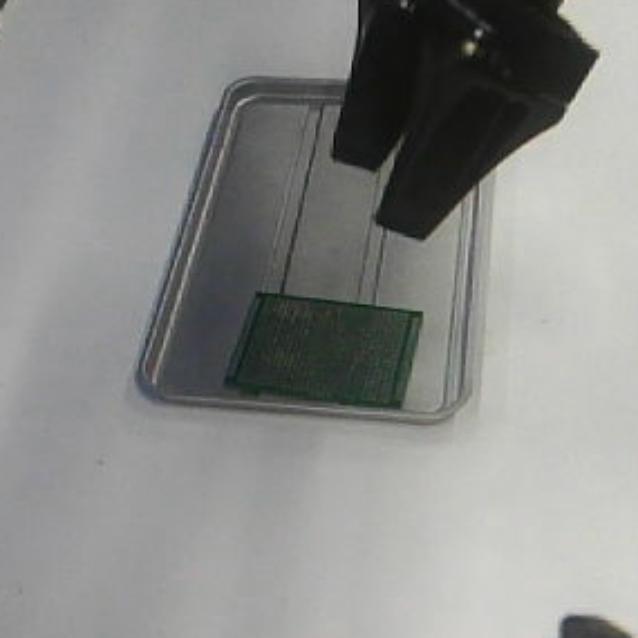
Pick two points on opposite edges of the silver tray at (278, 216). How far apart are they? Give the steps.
Actual span ≈ 15.0 cm
Edges: (177, 235), (485, 261)
Span in pixels = √((485 − 177)² + (261 − 235)²) = 309 px
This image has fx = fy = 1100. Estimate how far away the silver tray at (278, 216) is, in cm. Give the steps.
Depth = focal length × actual span ÷ span in pixels = 1100 × 15.0 ÷ 309 = 53.4 cm
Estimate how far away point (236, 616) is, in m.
0.419
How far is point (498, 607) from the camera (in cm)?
41.3
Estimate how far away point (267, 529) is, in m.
0.442
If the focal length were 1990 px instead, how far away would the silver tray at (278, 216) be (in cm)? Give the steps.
Depth = focal length × actual span ÷ span in pixels = 1990 × 15.0 ÷ 309 = 96.6 cm
